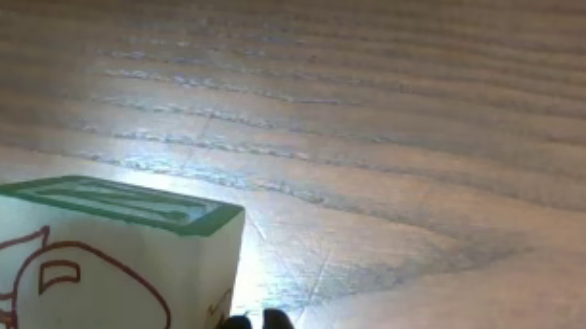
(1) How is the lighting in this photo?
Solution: A bright glare reflects off the surface, while the upper part of the view is dimmer.
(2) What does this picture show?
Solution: A pale block with a green-bordered top and reddish line drawing on its side sits on a wood-grain surface, with small black tips at the bottom edge of the view.
(3) Which sits further from the lens, the spot at (293, 100) or the cream cube at (83, 324)?
Solution: spot at (293, 100)
(4) Work out how far the spot at (506, 113) is from the camera's viewpoint. Give it in centimeters. Round it. Leave out the unit.
Solution: 18
(5) Please tell me the depth of the spot at (188, 157) as seen from the camera. Give it in centimeters. Round it. Leave out the unit.
Solution: 18
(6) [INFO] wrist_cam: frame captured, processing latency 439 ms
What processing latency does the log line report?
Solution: 439 ms
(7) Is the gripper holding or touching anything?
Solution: It doesn't appear to be gripping anything, though only small dark tips are visible, so light contact can't be ruled out.
